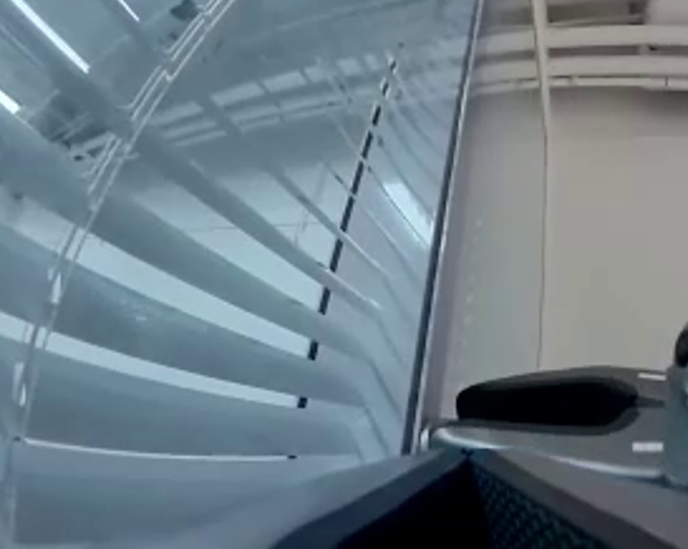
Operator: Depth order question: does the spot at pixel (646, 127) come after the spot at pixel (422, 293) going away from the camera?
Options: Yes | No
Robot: Yes
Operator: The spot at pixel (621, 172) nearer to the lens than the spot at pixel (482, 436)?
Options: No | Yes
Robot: No
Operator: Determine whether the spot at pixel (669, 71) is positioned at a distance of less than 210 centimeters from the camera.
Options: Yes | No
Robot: Yes
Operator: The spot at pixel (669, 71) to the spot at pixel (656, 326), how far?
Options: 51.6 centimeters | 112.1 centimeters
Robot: 112.1 centimeters
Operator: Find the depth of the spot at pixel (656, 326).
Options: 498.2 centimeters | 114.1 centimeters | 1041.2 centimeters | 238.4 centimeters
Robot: 114.1 centimeters
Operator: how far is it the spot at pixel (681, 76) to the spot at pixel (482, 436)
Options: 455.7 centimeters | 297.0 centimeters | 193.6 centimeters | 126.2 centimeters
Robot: 193.6 centimeters
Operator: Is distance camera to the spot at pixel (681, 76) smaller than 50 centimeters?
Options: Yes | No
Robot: No
